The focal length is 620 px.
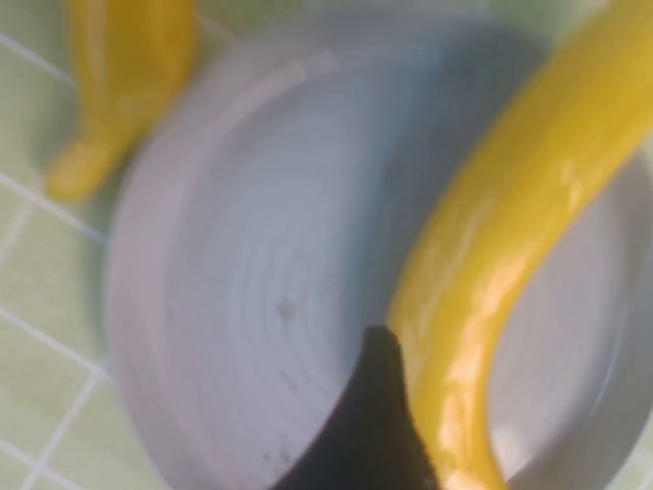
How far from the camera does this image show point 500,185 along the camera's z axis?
0.18 metres

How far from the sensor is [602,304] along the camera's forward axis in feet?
0.80

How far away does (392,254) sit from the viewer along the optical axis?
9.48 inches

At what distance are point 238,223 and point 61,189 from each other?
0.06 meters

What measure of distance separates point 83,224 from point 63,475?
0.316 ft

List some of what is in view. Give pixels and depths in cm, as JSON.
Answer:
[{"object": "banana", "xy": [510, 204], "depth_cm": 18.0}]

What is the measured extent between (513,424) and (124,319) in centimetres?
15.4

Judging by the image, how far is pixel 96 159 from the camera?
0.672 feet

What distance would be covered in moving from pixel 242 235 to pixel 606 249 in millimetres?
142

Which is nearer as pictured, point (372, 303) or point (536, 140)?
point (536, 140)

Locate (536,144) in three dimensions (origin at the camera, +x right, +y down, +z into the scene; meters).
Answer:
(0.061, -0.033, 0.179)

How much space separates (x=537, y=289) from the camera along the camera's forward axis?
0.797 ft

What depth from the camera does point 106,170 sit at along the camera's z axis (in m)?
0.21

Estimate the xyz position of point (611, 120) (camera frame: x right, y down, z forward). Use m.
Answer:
(0.081, -0.039, 0.176)

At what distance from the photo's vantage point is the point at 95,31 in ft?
0.63

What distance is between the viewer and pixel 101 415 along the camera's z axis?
0.781 feet

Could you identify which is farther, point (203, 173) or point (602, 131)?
point (203, 173)
